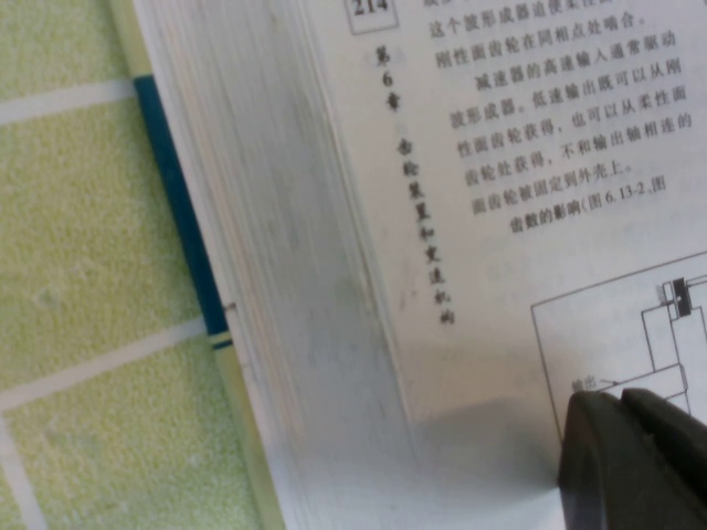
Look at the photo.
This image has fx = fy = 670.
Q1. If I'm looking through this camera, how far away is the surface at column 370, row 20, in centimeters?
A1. Approximately 11.8 cm.

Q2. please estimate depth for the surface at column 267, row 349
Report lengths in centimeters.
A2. Approximately 12.1 cm.

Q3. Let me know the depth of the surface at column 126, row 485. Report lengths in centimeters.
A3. Approximately 12.0 cm.

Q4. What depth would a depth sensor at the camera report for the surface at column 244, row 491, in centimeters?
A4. Approximately 12.8 cm.

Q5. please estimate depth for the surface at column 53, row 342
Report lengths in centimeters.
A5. Approximately 11.6 cm.

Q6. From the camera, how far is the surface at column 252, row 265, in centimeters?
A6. Approximately 11.9 cm.

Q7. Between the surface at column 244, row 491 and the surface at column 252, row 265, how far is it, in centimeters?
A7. Approximately 4.4 cm.

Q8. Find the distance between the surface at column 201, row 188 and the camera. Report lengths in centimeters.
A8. Approximately 11.7 cm.

